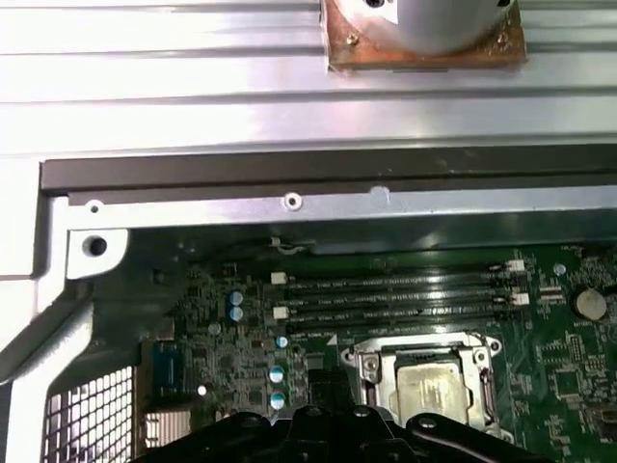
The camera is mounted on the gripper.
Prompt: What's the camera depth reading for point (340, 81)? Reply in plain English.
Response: 11.6 in.

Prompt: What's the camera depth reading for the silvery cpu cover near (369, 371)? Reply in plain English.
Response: 9.1 in.

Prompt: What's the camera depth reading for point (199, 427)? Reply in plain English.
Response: 8.4 in.

